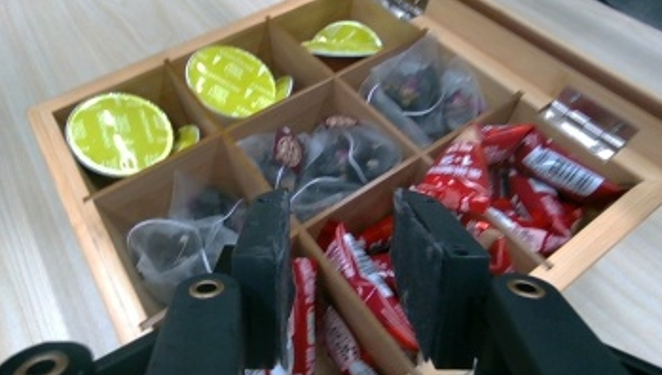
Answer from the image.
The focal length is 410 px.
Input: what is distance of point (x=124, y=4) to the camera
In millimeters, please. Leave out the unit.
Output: 400
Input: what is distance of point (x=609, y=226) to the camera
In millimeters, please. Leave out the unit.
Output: 175
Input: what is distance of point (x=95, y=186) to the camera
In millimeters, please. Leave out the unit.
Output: 206
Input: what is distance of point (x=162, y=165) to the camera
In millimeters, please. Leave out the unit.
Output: 191
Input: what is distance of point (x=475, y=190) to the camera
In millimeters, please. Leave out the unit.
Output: 163
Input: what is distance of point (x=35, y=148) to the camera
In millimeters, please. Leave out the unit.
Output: 293
